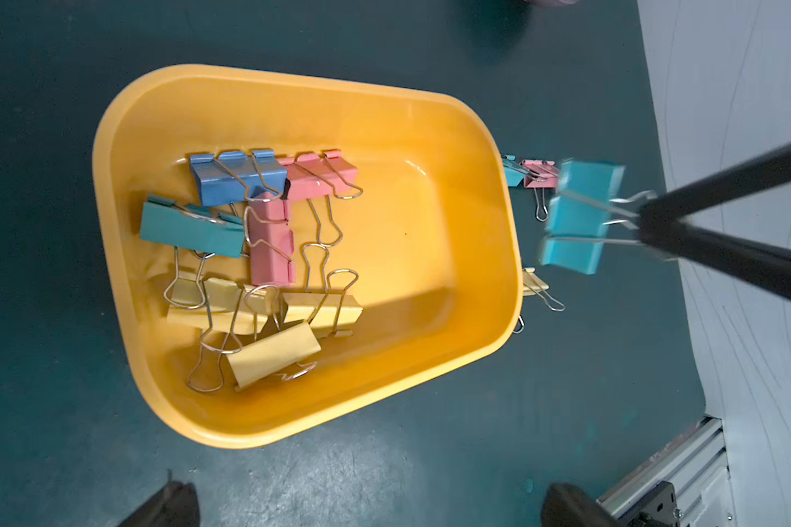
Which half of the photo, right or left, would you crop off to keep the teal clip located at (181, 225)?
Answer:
right
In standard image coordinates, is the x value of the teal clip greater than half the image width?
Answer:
no
